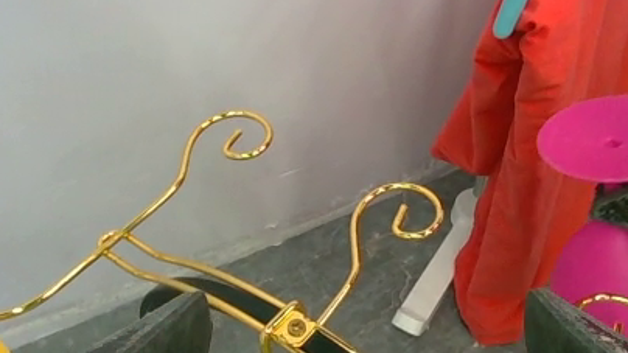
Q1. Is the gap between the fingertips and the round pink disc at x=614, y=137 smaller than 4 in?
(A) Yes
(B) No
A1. B

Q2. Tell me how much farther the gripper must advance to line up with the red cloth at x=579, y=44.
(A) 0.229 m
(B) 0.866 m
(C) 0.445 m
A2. A

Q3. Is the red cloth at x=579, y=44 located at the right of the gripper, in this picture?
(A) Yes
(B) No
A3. A

